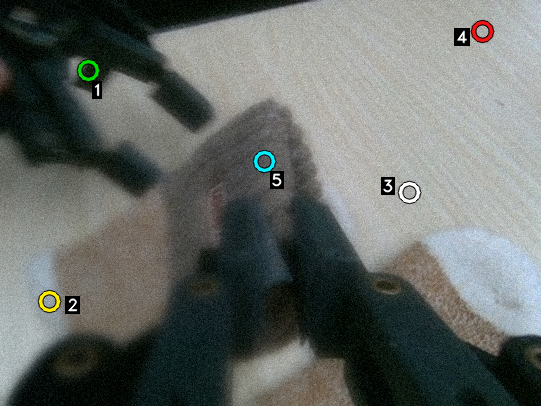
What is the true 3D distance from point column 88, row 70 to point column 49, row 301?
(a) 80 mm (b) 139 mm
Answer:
(b) 139 mm
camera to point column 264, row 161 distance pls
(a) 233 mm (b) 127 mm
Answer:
(b) 127 mm
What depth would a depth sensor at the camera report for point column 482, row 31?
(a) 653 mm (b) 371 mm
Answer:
(b) 371 mm
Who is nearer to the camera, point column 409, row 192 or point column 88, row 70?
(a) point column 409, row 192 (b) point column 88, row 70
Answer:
(b) point column 88, row 70
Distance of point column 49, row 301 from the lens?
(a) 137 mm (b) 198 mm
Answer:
(b) 198 mm
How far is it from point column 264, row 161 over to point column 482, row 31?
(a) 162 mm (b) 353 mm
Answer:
(b) 353 mm
